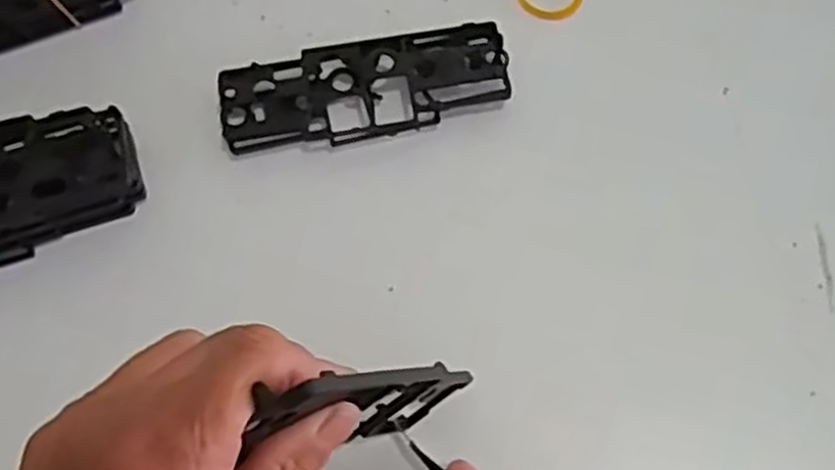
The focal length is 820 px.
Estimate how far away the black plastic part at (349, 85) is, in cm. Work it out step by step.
Edges: (220, 113), (507, 67)
Actual span ≈ 12.6 cm
Apparent span = √((507 − 220)² + (113 − 67)²) = 291 px
Depth = focal length × actual span / apparent span = 820 × 12.6 / 291 = 35.5 cm
